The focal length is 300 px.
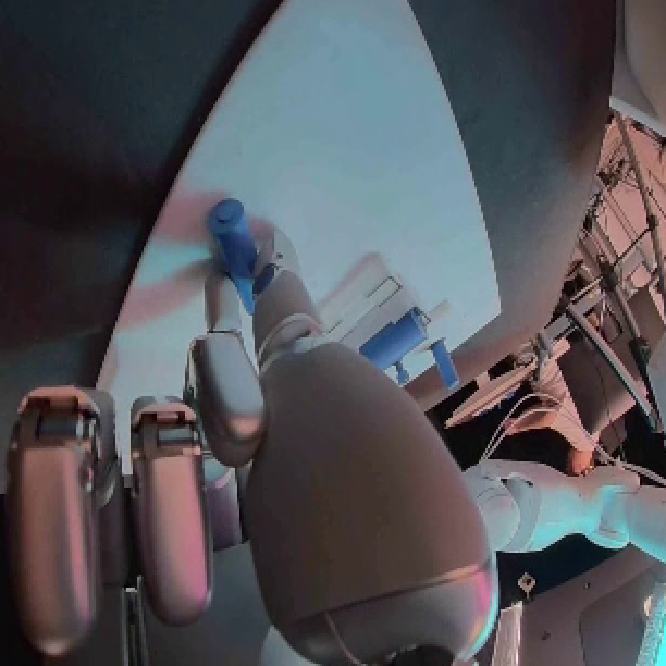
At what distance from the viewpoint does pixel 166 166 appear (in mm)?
84

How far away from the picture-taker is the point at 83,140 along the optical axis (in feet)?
0.203

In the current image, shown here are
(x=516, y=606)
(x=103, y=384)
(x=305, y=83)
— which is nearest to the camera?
(x=305, y=83)

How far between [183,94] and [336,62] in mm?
49

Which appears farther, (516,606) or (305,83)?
(516,606)

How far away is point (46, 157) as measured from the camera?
0.057 m

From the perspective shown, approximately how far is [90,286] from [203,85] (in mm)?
81

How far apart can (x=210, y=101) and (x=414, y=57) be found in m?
0.074

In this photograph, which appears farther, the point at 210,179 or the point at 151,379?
the point at 151,379

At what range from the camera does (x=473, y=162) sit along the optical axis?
0.145 m

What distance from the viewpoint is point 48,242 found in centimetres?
7.4

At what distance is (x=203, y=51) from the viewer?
6.5cm

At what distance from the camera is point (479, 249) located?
0.707 feet

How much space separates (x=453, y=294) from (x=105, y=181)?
10.05 inches

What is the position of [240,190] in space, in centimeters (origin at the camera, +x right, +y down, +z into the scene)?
(-3.3, -4.3, 10.1)

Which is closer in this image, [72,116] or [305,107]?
[72,116]

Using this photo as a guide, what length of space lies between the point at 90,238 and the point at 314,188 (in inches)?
3.55

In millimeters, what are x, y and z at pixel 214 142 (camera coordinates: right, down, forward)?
(-37, -51, 83)

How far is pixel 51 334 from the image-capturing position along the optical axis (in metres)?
0.098

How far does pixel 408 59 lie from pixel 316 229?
7.0 centimetres

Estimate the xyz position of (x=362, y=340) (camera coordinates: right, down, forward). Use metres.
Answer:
(0.020, 0.004, 0.203)

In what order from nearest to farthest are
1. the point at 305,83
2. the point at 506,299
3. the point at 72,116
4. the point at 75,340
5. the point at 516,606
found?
the point at 72,116, the point at 305,83, the point at 75,340, the point at 506,299, the point at 516,606

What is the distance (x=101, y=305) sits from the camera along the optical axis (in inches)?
4.14
